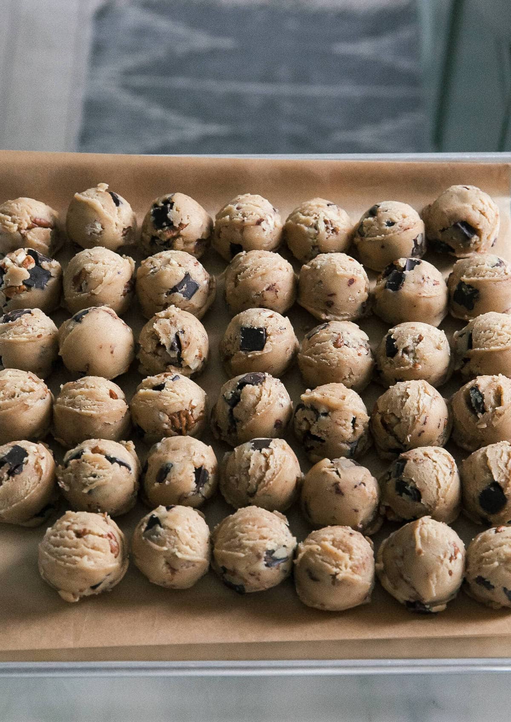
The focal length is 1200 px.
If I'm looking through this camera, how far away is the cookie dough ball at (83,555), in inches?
22.1 in

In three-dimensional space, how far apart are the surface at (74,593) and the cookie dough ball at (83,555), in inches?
0.8 in

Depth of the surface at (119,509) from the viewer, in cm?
59.8 cm

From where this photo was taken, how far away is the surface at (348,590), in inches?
22.0 in

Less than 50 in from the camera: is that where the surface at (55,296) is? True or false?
true

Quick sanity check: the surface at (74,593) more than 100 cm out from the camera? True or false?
false

